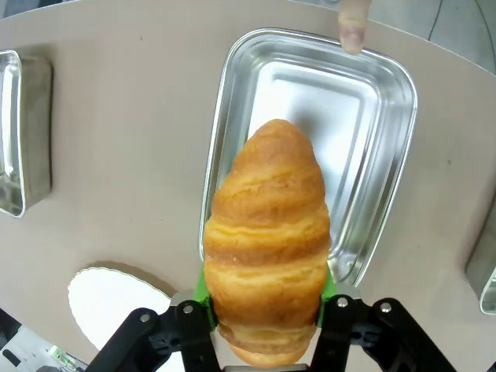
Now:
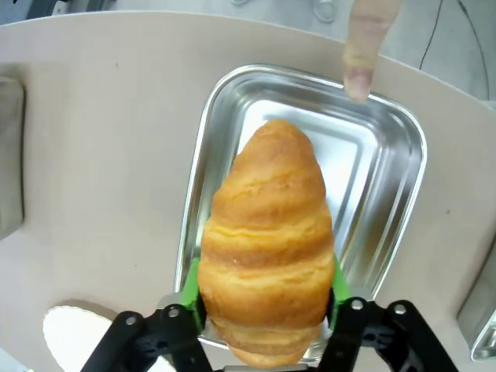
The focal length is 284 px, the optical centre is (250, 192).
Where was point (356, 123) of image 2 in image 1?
[356, 79]
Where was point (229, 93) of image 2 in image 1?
[243, 55]
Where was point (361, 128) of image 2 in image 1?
[361, 84]
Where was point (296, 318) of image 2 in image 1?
moved
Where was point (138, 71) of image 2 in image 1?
[161, 43]
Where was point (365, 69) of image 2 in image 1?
[357, 28]
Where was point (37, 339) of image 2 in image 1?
[61, 308]
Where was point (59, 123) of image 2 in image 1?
[87, 93]
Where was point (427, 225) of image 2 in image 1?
[428, 174]
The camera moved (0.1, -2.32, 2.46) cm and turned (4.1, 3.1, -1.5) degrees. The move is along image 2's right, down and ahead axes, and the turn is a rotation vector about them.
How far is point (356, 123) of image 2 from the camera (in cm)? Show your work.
In image 1: (356, 79)
Lens distortion: too large to triangulate
Depth ≈ 18.5 cm
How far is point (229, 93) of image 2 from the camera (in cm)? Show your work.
In image 1: (243, 55)
Lens distortion: too large to triangulate
Depth ≈ 15.1 cm
